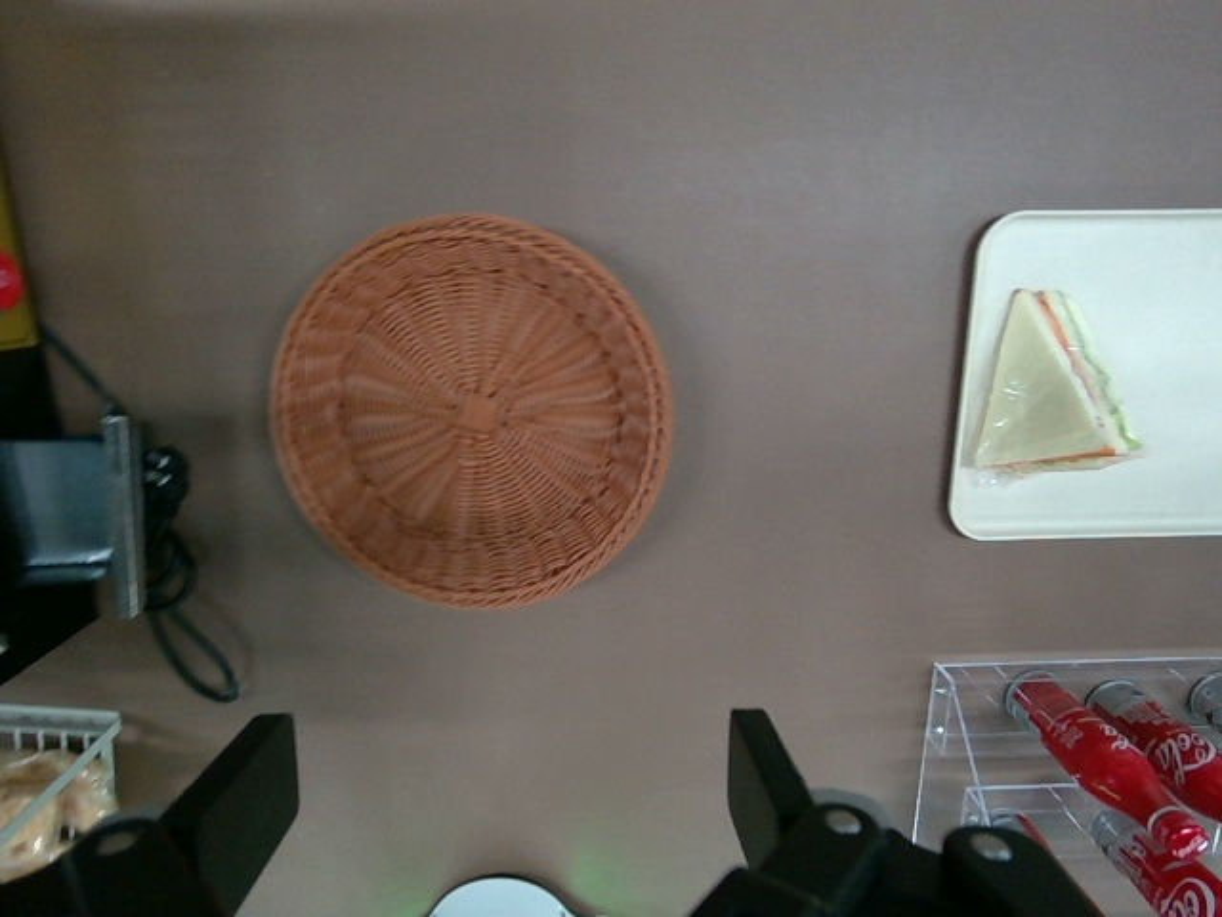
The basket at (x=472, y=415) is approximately 29.2 cm in width.
